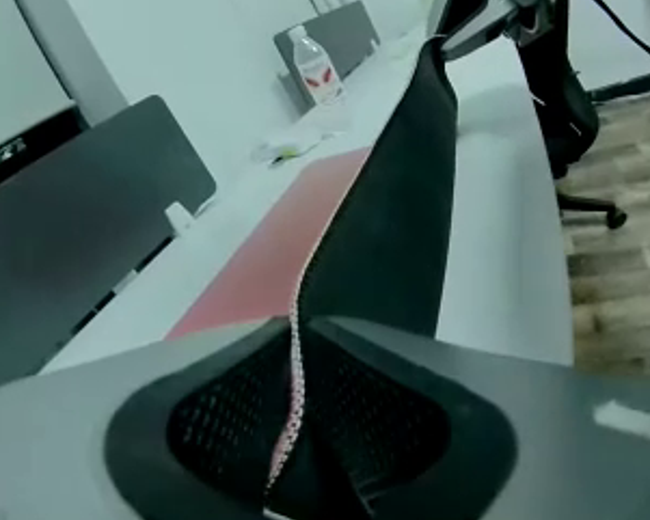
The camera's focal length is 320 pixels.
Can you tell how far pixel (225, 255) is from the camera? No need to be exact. 45 centimeters
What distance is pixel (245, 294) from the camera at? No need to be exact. 36 centimeters
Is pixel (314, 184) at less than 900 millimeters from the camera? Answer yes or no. Yes
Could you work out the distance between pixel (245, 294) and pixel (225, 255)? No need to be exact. 12 centimeters
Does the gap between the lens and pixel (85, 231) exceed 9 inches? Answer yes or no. Yes
